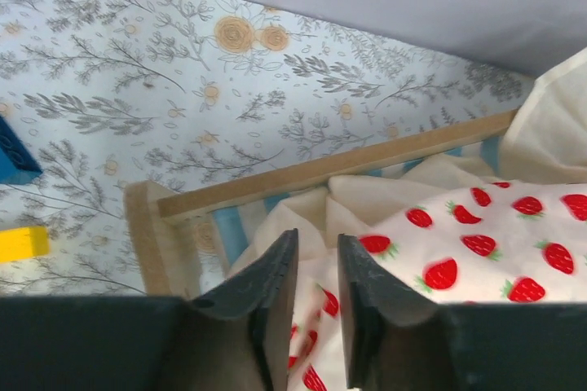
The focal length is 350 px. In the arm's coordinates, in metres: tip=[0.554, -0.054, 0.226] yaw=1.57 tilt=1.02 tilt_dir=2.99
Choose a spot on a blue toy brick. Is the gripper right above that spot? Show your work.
Blue toy brick: pixel (8, 163)
Where the gripper would land: (273, 244)
Offset right in the image ≈ -0.214 m
Offset up in the image ≈ 0.062 m
Image right, in the arm's axes = (cos(yaw), sin(yaw)) = (cos(1.57), sin(1.57)) = (0.001, 1.000)
Image up, in the arm's axes = (-sin(yaw), cos(yaw)) = (-1.000, 0.001)
Move = offset right × image right + offset up × image up = -0.214 × (0.001, 1.000) + 0.062 × (-1.000, 0.001) = (-0.062, -0.214) m
Target = tip + move = (0.554, -0.054) + (-0.062, -0.214) = (0.492, -0.268) m
Length of the move = √((-0.062)² + (-0.214)²) = 0.223 m
Lined up (within 0.02 m)? 0.223 ≥ 0.02, so no
